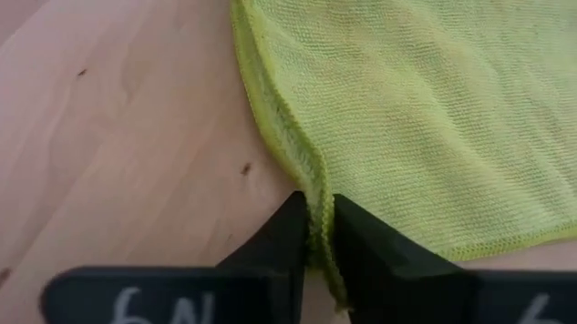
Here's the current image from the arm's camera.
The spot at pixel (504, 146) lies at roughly 12.9 centimeters from the camera.
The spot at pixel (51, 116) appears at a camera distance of 9.6 centimeters.
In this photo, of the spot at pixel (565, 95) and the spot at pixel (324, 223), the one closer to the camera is the spot at pixel (324, 223).
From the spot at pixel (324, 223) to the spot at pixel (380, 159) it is 3.6 centimeters.
